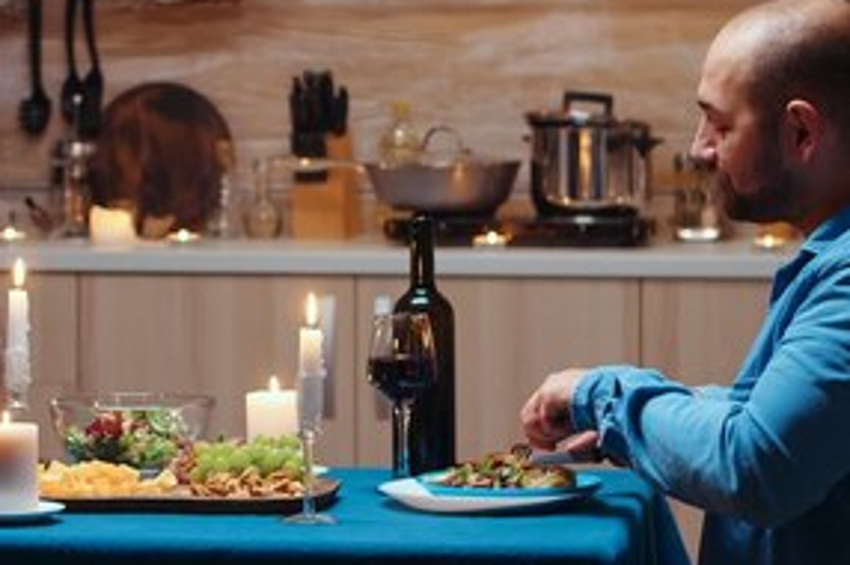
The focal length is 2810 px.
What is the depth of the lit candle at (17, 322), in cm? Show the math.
Endpoints: (16, 257), (18, 403)
Real span ~ 17.1 cm
Span in pixels = sqrt((18 - 16)**2 + (403 - 257)**2) = 146 px
Depth = focal length * real span / span in pixels = 2810 * 17.1 / 146 = 329.1 cm
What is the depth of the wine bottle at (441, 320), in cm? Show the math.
Endpoints: (415, 215), (441, 468)
Real span ~ 30.3 cm
Span in pixels = sqrt((441 - 415)**2 + (468 - 215)**2) = 254 px
Depth = focal length * real span / span in pixels = 2810 * 30.3 / 254 = 335.2 cm
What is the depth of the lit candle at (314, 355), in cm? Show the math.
Endpoints: (312, 292), (312, 433)
Real span ~ 15.1 cm
Span in pixels = 433 - 292 = 141 px
Depth = focal length * real span / span in pixels = 2810 * 15.1 / 141 = 300.9 cm
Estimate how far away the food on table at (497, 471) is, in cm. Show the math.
Endpoints: (437, 476), (576, 476)
Real span ~ 15.3 cm
Span in pixels = 576 - 437 = 139 px
Depth = focal length * real span / span in pixels = 2810 * 15.3 / 139 = 309.3 cm
